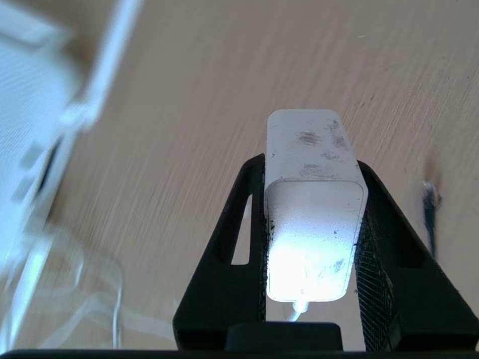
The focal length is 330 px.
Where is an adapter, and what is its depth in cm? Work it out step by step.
Pixel: (314, 213)
Endpoints: (263, 206), (365, 206)
Size in the image = 365 - 263 = 102 px
Physical size ≈ 2.9 cm
Depth = focal length * physical size / size in the image = 330 * 2.9 / 102 = 9.4 cm
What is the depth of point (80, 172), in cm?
31.0
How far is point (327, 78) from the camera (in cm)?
28.7
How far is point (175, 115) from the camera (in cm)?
29.9
